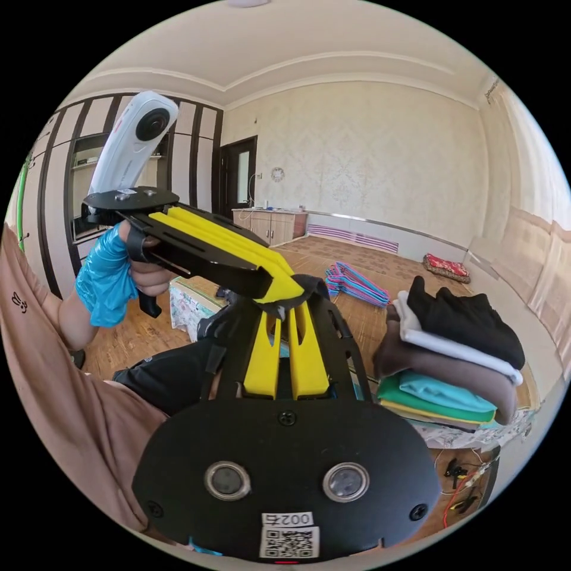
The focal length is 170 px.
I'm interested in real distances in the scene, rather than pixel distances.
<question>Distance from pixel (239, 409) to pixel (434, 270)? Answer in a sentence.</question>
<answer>Pixel (239, 409) lies at a distance from pixel (434, 270) of about 3.26 m.</answer>
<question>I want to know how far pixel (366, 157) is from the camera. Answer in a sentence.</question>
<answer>Relative to the camera, pixel (366, 157) sits at a depth of 2.55 m.</answer>
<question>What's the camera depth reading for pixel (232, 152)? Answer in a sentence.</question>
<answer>Pixel (232, 152) appears at a camera distance of 4.02 m.</answer>
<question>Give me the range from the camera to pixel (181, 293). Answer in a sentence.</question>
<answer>Looking through the camera, pixel (181, 293) is about 1.23 m away.</answer>
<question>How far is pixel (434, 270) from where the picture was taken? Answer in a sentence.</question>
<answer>From the lens, pixel (434, 270) is about 2.15 m away.</answer>
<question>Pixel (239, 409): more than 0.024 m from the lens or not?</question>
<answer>yes</answer>
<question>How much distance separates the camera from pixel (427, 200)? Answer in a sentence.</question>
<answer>Looking through the camera, pixel (427, 200) is about 2.27 m away.</answer>
